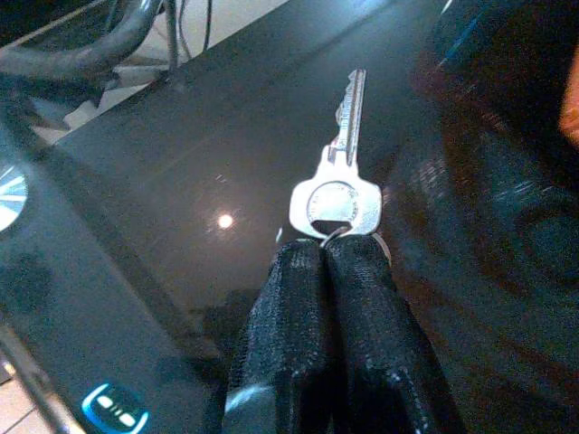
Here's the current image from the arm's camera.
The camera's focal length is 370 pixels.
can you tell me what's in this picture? a black gripper is at a silver key on a shiny dark surface, with a curved metal tube at the top left and a bit of something orange at the right edge.
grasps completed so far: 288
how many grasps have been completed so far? 288 grasps
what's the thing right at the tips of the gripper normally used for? it's used to open and close a lock.
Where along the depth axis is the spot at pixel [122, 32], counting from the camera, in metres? about 0.319 metres
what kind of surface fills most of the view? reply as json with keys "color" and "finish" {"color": "black", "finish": "glossy"}
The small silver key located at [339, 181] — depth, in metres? about 0.115 metres
